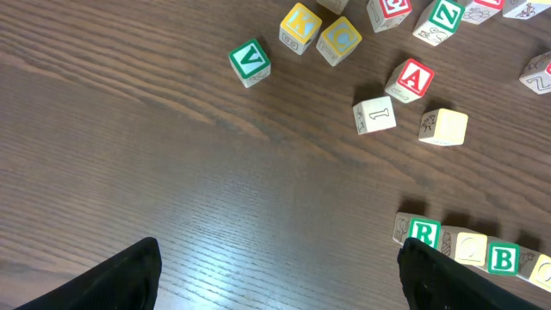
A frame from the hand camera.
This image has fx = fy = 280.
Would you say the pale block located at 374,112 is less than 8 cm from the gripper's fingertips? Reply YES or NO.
NO.

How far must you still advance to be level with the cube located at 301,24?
The cube located at 301,24: 221 mm.

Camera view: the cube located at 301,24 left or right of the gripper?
Right, I think.

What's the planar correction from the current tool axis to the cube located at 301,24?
It's 23 mm right and 67 mm up.

